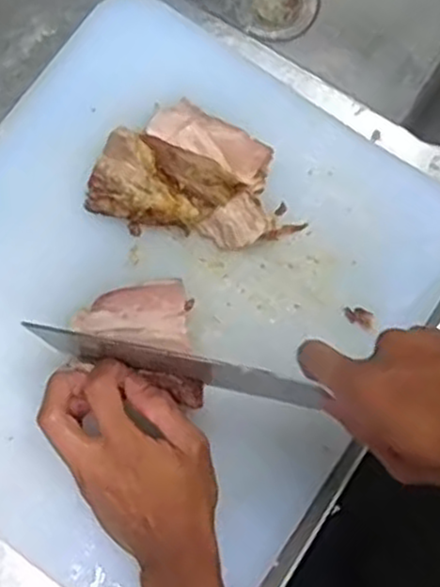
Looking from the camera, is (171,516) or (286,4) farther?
(286,4)

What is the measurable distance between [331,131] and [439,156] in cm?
9.9

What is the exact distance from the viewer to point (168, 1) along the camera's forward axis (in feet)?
1.962

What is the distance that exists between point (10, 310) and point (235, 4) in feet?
2.172

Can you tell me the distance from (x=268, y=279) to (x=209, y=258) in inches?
1.83

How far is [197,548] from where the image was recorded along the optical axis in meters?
0.463

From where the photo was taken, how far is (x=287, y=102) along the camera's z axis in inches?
22.77

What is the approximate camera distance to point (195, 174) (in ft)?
1.710

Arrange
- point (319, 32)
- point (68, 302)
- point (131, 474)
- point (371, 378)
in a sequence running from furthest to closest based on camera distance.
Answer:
1. point (319, 32)
2. point (68, 302)
3. point (131, 474)
4. point (371, 378)

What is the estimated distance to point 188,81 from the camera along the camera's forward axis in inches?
22.54

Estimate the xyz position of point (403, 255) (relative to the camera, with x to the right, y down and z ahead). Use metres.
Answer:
(0.134, -0.029, 0.562)

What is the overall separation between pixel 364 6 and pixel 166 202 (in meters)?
0.639

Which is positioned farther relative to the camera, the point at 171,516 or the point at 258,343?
the point at 258,343

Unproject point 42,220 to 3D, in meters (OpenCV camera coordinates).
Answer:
(-0.135, -0.055, 0.547)

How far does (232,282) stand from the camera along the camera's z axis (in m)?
0.549

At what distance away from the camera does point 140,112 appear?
0.568 meters

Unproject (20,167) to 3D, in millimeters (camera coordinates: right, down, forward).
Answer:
(-154, -97, 553)

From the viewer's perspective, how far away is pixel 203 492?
0.469 metres

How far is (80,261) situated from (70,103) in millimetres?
126

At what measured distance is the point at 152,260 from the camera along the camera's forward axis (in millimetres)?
546

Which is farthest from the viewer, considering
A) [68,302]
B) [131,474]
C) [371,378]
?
[68,302]

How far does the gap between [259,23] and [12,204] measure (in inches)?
23.63

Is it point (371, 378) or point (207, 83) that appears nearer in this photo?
point (371, 378)
